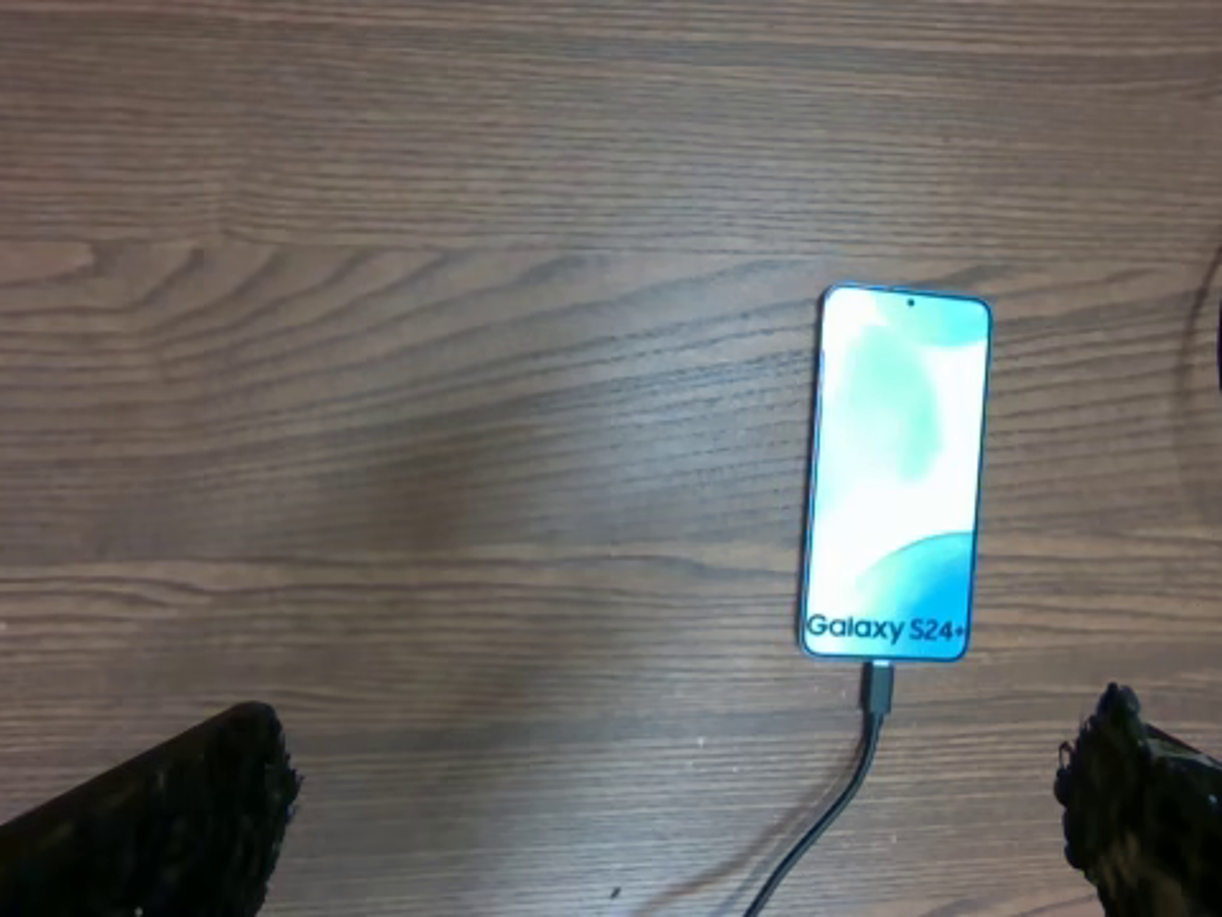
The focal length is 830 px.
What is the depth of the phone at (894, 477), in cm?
35.3
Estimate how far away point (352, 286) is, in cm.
32.8
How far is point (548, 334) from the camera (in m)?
0.339
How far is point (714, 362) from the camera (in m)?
0.349
